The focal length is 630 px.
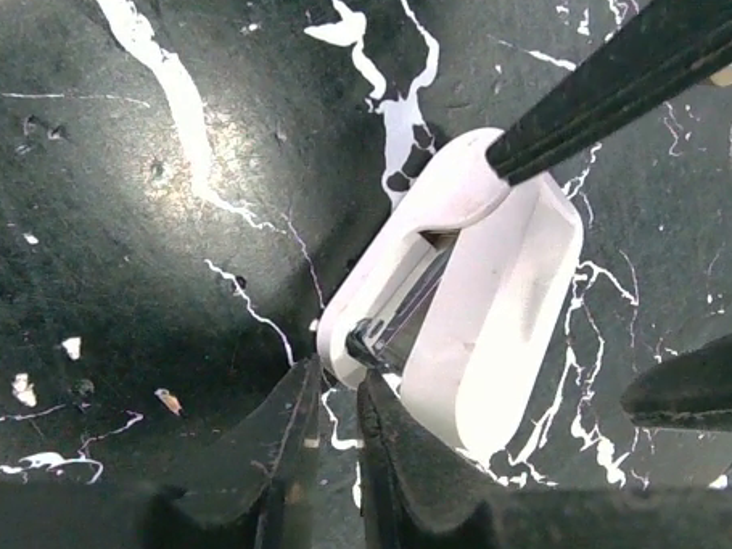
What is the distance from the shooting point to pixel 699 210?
0.719ft

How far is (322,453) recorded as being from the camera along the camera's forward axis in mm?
161

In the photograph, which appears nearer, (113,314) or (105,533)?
(105,533)

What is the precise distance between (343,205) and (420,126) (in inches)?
1.02

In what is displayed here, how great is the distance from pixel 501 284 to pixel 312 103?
5.2 centimetres

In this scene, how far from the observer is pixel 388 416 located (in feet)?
0.354

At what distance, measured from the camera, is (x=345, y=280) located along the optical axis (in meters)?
0.148

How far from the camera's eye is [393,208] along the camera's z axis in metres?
0.149

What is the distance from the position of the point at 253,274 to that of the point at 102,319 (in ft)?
0.105

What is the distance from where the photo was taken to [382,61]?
0.445ft

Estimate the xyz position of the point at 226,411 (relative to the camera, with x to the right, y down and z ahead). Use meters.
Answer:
(-0.032, 0.031, 0.141)

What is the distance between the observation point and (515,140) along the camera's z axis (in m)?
0.100

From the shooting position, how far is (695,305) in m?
0.238

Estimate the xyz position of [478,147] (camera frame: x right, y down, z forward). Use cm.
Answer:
(2.5, -2.8, 14.1)

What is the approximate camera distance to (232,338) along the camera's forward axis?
137 millimetres

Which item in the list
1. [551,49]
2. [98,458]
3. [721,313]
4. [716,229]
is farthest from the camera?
[721,313]

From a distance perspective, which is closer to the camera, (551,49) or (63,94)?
(63,94)

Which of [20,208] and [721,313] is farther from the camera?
[721,313]

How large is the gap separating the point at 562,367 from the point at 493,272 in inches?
3.76

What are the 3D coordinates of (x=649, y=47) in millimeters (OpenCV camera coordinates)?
(35, -28, 80)

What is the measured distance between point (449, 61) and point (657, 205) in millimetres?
99

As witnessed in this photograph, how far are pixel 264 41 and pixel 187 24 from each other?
15mm

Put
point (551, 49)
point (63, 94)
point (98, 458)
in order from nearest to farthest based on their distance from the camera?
point (63, 94), point (98, 458), point (551, 49)
